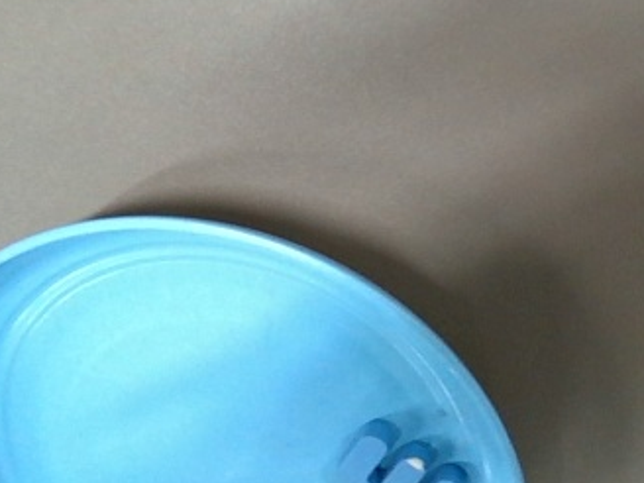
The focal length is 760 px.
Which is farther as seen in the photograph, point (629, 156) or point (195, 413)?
point (195, 413)

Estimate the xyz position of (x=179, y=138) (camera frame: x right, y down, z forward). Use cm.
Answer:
(-3.8, -2.8, 21.7)

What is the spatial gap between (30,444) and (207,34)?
148mm

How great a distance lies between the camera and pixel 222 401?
24.0 cm

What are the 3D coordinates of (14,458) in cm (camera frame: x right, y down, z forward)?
(-10.1, 7.2, 26.0)

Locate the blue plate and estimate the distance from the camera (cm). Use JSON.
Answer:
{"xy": [118, 383], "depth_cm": 24.6}

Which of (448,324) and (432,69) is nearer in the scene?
(432,69)

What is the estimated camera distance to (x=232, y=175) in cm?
21.8

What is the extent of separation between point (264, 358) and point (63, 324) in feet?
0.203

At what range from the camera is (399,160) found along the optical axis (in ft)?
0.674

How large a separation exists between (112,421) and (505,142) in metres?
0.153

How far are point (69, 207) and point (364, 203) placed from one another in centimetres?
8.7

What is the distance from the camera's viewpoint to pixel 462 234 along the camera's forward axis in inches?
8.22

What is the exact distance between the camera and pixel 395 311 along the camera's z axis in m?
0.189

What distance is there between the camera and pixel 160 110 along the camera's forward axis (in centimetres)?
21.6

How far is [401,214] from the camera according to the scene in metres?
0.211

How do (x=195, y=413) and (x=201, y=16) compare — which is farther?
(x=195, y=413)

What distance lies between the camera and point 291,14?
7.83 inches
